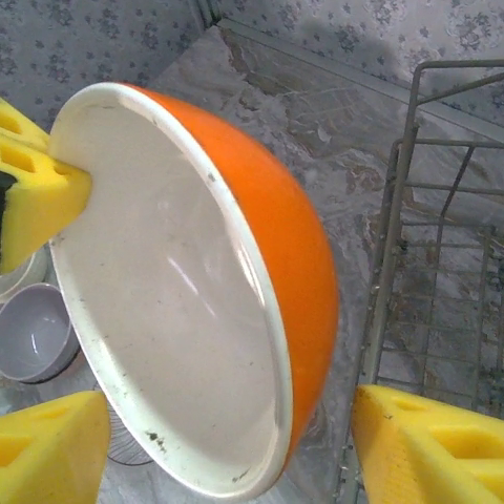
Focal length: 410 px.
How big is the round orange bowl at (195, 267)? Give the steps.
Physical size ≈ 9.4 cm
Opposite edges: (130, 86), (272, 484)
Apparent size = √((272 - 130)² + (484 - 86)²) = 423 px
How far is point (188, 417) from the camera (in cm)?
14.3
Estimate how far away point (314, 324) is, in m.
0.08
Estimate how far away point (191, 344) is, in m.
0.16
